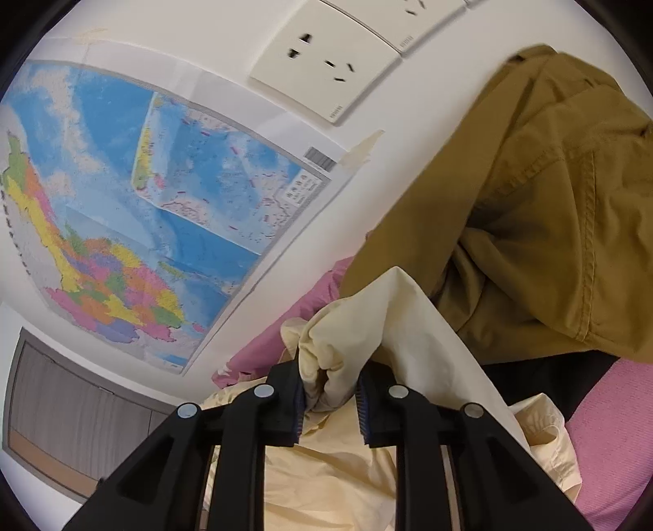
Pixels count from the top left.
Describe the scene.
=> A black two-fingered gripper reaches toward a pile of cream, brown, pink and black fabric. Behind it is a white wall with a colourful map taped up and power sockets above. A grey wood-grain panel is visible at the lower left.
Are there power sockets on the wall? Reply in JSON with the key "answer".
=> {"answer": "yes"}
What's the range from the camera to the mustard-brown garment near (530, 224)? In centimeters, please. Answer in JSON.
=> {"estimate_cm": 10.5}
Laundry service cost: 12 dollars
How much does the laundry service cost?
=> 12 dollars
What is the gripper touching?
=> Cream fabric
